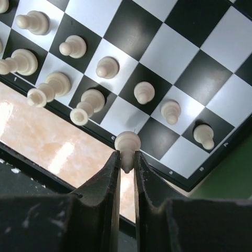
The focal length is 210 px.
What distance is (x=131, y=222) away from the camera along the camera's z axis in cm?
25.4

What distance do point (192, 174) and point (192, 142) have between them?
3.4cm

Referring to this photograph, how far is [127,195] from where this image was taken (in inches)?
9.19

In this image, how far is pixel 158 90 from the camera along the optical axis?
6.36 inches

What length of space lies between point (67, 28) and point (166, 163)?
0.138m

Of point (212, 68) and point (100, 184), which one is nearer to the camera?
point (100, 184)

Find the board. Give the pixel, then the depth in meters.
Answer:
[176, 52], 0.148 meters

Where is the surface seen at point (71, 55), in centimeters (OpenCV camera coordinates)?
(-4.0, -5.2, 15.3)

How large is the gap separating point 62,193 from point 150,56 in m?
0.187

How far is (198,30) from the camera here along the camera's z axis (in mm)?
140

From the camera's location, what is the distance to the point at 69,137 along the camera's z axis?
21.2cm

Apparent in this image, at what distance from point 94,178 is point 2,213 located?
2.46 inches

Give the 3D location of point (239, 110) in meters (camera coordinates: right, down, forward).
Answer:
(0.090, -0.012, 0.159)

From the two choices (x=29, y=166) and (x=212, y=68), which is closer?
(x=212, y=68)

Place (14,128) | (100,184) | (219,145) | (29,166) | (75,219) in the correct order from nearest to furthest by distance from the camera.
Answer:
1. (75,219)
2. (100,184)
3. (219,145)
4. (14,128)
5. (29,166)

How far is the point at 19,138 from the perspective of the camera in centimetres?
22.2

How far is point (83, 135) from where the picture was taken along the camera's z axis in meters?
0.208

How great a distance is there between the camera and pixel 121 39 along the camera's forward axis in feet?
0.492
